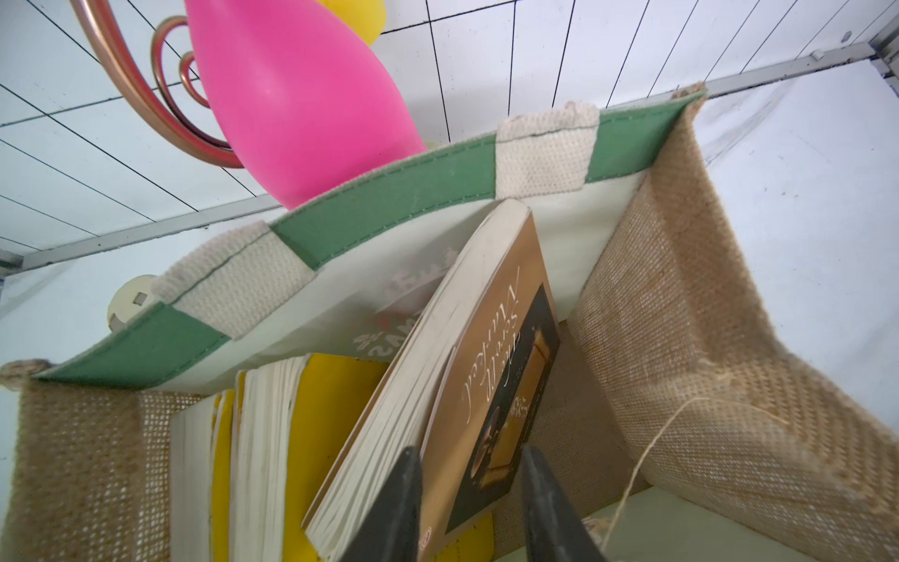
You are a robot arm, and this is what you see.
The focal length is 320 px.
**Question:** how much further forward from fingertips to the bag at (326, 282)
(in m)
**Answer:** 0.055

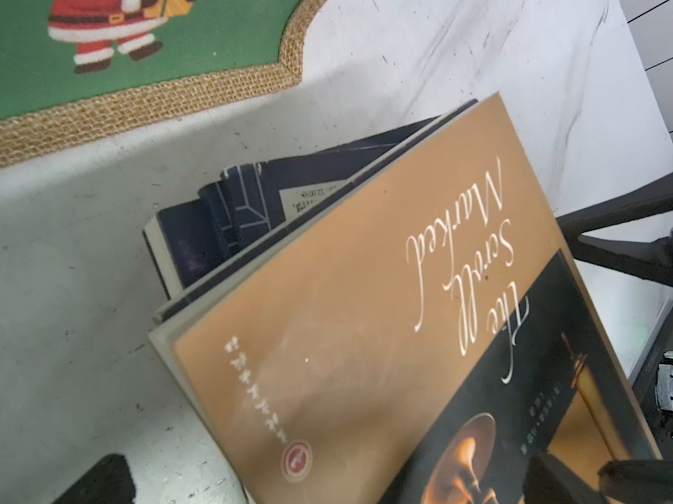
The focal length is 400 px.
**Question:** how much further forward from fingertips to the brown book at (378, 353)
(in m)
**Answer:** 0.019

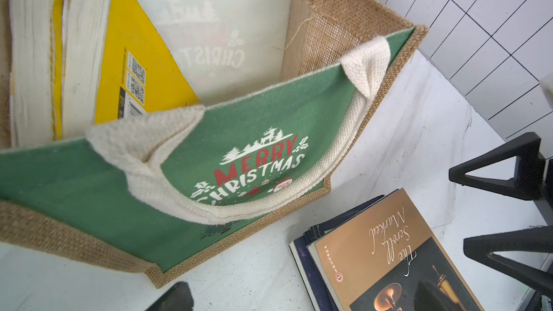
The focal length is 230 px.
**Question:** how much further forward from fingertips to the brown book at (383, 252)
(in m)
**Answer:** 0.122

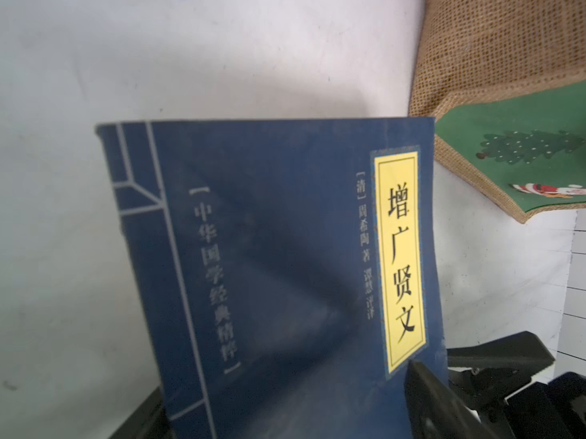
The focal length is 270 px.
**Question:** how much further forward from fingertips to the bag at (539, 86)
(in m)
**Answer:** 0.075

